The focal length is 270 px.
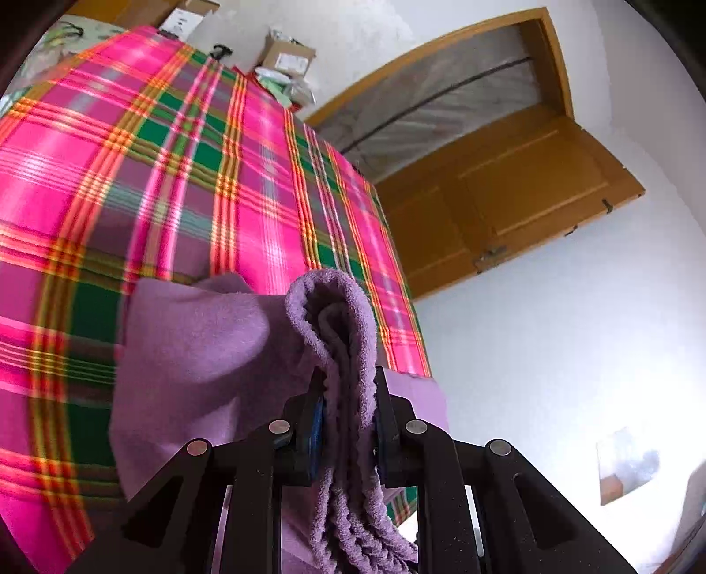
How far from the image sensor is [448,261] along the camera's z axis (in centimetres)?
135.2

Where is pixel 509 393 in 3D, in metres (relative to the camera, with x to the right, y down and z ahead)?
(0.793, 0.451, 1.138)

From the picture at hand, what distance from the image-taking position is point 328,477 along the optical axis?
0.078 meters

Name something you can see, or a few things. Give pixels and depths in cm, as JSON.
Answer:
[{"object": "purple garment", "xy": [199, 344], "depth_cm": 13.6}, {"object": "pink-green plaid sheet", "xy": [186, 177], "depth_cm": 21.2}]

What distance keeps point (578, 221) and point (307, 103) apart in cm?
137.6

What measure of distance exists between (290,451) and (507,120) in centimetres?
220.0

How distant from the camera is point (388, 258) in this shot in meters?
0.590

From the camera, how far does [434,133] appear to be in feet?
5.215

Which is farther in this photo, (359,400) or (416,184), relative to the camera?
(416,184)

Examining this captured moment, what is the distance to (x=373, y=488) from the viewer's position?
74 mm

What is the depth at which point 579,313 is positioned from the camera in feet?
3.281

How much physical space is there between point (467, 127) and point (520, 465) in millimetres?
2133

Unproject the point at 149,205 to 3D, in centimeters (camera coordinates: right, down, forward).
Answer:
(-16.8, -8.1, 17.1)

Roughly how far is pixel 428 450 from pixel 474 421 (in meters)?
1.419

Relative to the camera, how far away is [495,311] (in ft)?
4.167

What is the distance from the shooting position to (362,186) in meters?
0.647

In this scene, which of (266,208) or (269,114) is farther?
(269,114)
